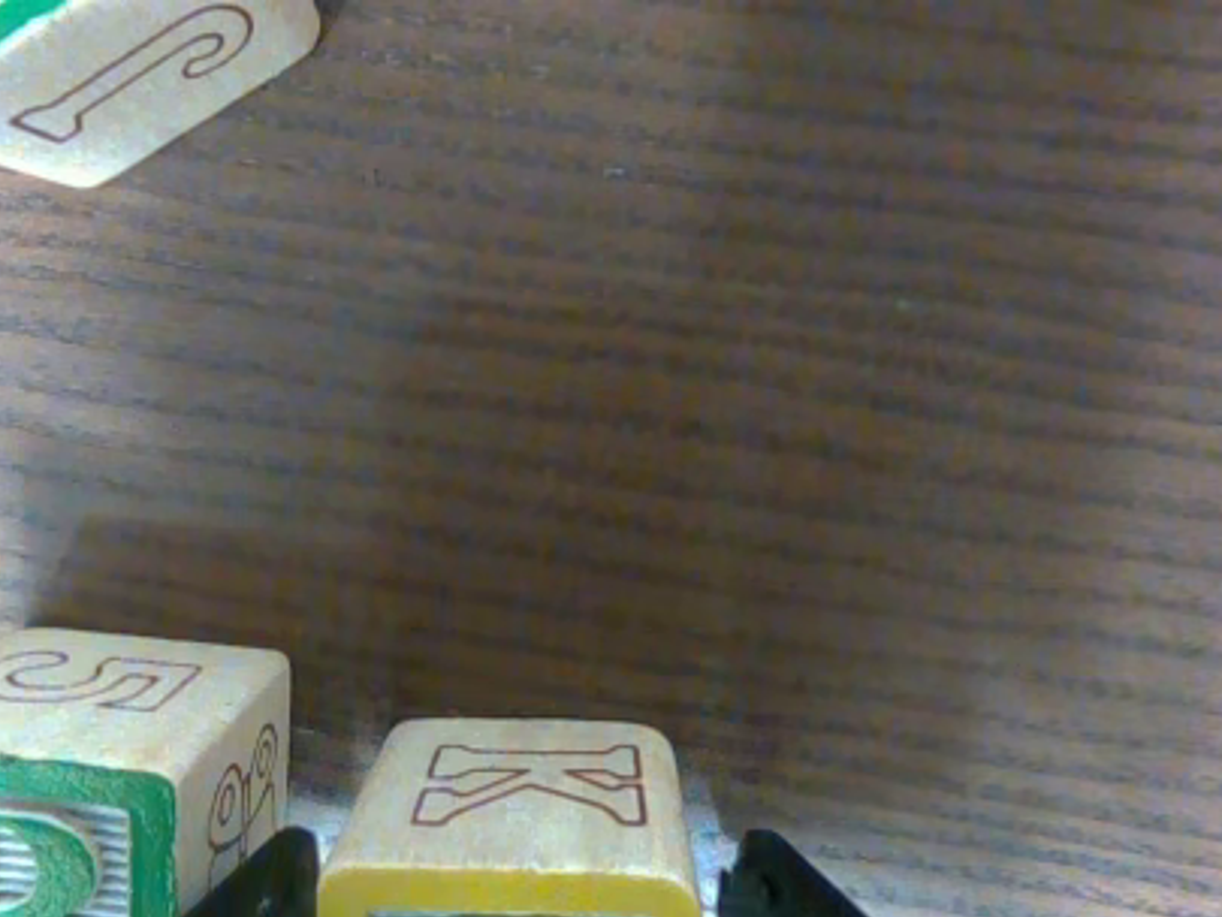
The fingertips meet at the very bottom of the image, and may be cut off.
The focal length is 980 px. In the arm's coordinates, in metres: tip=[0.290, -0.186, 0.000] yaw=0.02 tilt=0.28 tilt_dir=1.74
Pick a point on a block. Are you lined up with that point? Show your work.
Block: at (511, 903)
Where the gripper would land: (504, 890)
Error right in the picture ≈ 0.001 m
Error up in the picture ≈ 0.010 m
Picture right, in the arm's axes = (cos(yaw), sin(yaw)) = (cos(0.02), sin(0.02)) = (1.000, 0.020)
Picture up, in the arm's axes = (-sin(yaw), cos(yaw)) = (-0.020, 1.000)
Move = error right × picture right + error up × picture up = 0.001 × (1.000, 0.020) + 0.010 × (-0.020, 1.000) = (0.001, 0.010) m
Goal = tip + move = (0.290, -0.186) + (0.001, 0.010) = (0.291, -0.176) m
Distance to move = √(0.001² + 0.010²) = 0.010 m
Lined up (within 0.02 m)? 0.010 < 0.02, so yes
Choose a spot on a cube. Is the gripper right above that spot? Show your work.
Cube: at (46, 85)
Where the gripper would land: (504, 890)
Error right in the picture ≈ -0.036 m
Error up in the picture ≈ 0.071 m
Picture right, in the arm's axes = (cos(yaw), sin(yaw)) = (cos(0.02), sin(0.02)) = (1.000, 0.020)
Picture up, in the arm's axes = (-sin(yaw), cos(yaw)) = (-0.020, 1.000)
Move = error right × picture right + error up × picture up = -0.036 × (1.000, 0.020) + 0.071 × (-0.020, 1.000) = (-0.037, 0.070) m
Goal = tip + move = (0.290, -0.186) + (-0.037, 0.070) = (0.253, -0.116) m
Distance to move = √((-0.037)² + 0.070²) = 0.079 m
Lined up (within 0.02 m)? 0.079 ≥ 0.02, so no
